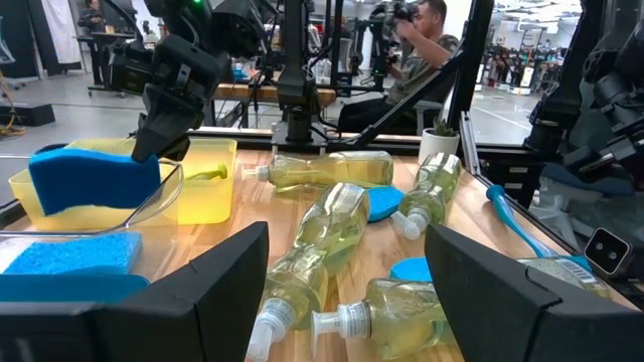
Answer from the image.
pixel (410, 314) camera distance: 27.4 cm
foreground pick, pixel (434, 299) vs pixel (170, 111): pixel (434, 299)
point-to-point distance pixel (170, 111)–pixel (499, 78): 509.3 cm
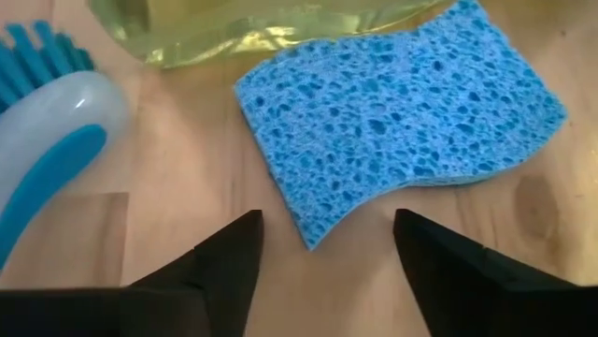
pixel (255, 193) camera distance: 11.2 cm
point-to-point distance pixel (575, 124)–pixel (377, 144): 8.8 cm
